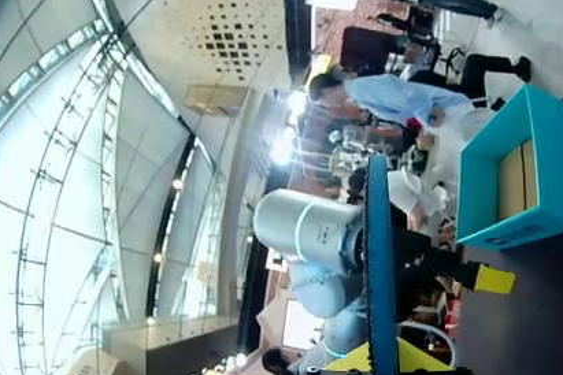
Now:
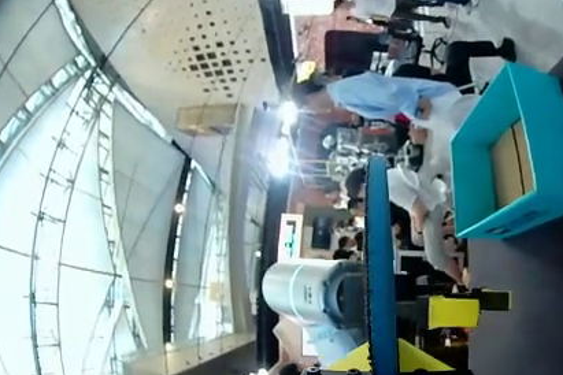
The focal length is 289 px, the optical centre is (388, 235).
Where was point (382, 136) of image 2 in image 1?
[389, 137]
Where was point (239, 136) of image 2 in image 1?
[245, 120]
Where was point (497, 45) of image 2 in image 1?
[514, 63]
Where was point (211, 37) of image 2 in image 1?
[231, 18]
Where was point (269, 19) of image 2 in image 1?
[291, 8]
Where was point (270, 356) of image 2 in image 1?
[250, 342]
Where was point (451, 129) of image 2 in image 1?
[460, 139]
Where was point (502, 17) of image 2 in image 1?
[521, 36]
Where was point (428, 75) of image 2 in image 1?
[442, 84]
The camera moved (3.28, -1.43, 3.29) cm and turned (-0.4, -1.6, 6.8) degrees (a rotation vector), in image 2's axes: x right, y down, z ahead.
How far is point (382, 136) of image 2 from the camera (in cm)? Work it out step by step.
In image 1: (389, 137)
Lens distortion: small
Corrected for the turn = (389, 137) rotated by (0.4, 1.6, -6.8) degrees = (385, 135)
Parallax in x = 385 − 382 = 3 px, too small to triangulate
Depth by eye ≈ 492.1 cm
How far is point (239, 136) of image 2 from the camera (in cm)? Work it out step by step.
In image 1: (245, 120)
Lens distortion: too large to triangulate
Depth by eye ≈ 584.4 cm
